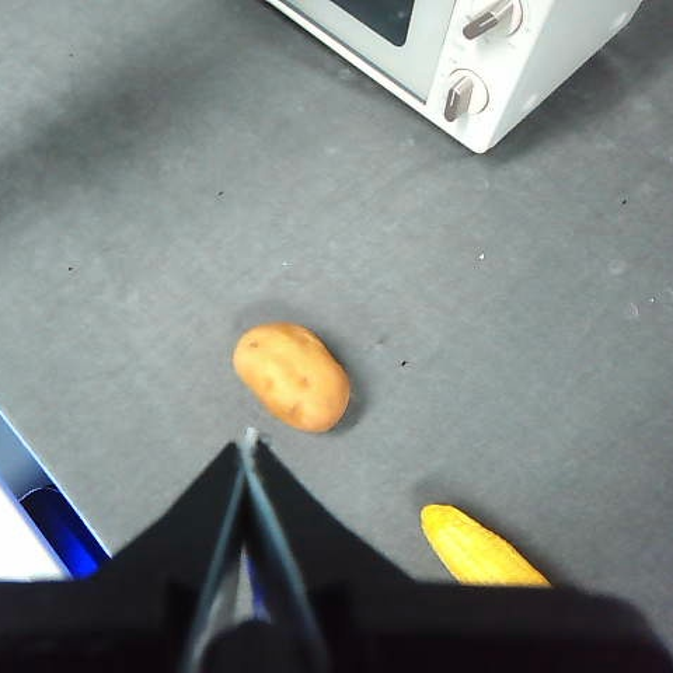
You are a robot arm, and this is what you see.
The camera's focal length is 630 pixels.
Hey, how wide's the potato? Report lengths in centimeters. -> 5.9 cm
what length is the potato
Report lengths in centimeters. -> 8.9 cm
